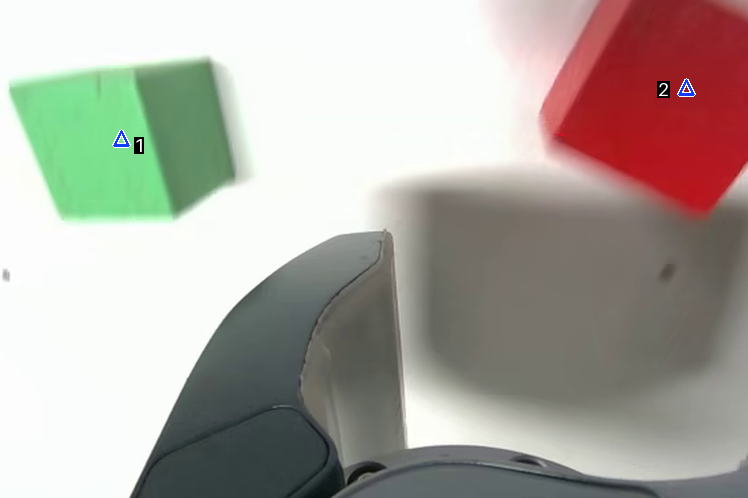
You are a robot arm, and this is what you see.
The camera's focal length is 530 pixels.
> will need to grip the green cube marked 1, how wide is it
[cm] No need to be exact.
About 5 centimeters.
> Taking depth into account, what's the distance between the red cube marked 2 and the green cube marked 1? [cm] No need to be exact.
About 14 centimeters.
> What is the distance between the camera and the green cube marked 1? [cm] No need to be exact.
About 14 centimeters.
